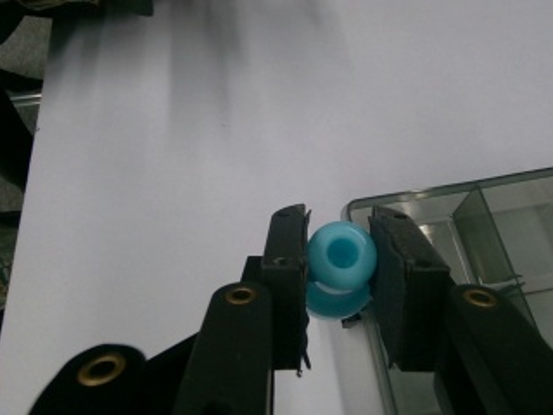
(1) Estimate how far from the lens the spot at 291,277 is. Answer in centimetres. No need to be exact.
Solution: About 7 cm from the camera.
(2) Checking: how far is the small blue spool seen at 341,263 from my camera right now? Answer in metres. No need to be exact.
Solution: I'd estimate 0.08 m.
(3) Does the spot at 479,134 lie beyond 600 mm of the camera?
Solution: No
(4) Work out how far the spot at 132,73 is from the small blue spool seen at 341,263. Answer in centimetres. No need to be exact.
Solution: Around 26 cm, point to point.
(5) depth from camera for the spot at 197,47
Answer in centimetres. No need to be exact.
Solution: 29 cm from the camera.
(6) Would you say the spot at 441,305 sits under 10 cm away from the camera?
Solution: Yes
